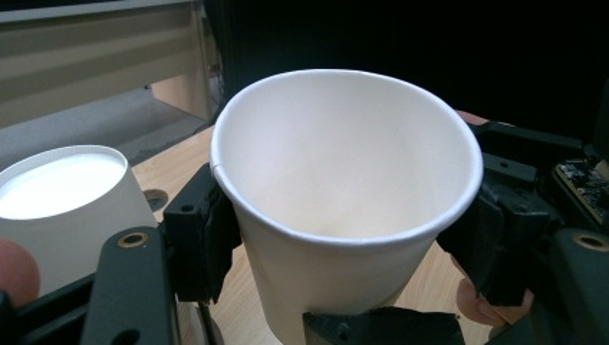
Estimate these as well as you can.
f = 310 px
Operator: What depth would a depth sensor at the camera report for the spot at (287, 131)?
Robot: Roughly 0.104m
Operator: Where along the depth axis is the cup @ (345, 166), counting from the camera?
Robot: Roughly 0.118m
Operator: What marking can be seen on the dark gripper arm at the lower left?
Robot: It has a small brass-coloured ring around a dark hole.
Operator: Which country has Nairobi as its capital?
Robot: Kenya
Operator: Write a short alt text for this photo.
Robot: A black gripper holds an empty white paper cup above a wooden table.
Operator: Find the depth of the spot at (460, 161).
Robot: Roughly 0.077m
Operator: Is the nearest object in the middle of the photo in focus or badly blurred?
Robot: Reasonably in focus
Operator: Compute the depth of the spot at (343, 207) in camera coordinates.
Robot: Roughly 0.125m
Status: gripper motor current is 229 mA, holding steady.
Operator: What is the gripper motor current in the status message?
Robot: The gripper motor current is 229 mA.
